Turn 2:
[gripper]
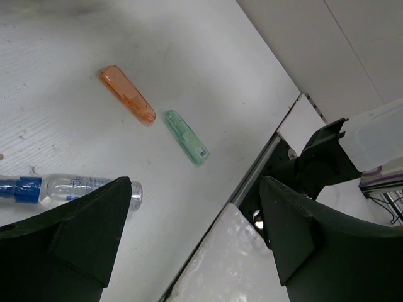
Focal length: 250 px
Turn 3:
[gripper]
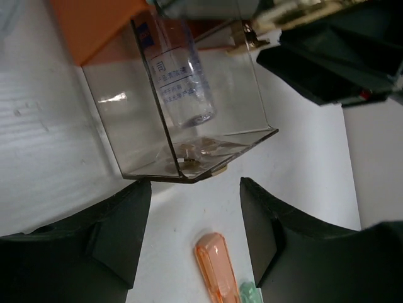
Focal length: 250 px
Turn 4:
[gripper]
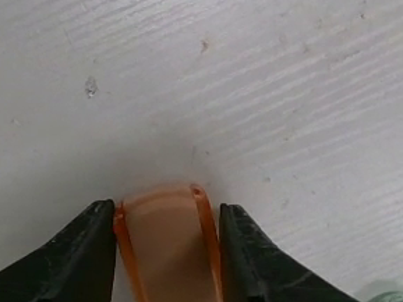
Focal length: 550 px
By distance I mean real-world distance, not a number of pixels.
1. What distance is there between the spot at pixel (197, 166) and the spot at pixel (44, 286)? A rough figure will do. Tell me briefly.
Somewhere around 7 centimetres.
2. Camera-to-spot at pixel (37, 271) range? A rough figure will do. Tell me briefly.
Looks like 9 centimetres.
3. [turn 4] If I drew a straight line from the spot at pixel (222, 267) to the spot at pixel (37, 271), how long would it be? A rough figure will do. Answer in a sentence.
My estimate is 6 centimetres.
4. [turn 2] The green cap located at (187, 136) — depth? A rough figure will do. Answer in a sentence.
That's 34 centimetres.
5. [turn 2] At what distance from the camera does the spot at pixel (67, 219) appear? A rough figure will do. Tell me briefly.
About 8 centimetres.
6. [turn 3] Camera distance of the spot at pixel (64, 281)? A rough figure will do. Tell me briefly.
Estimated at 6 centimetres.
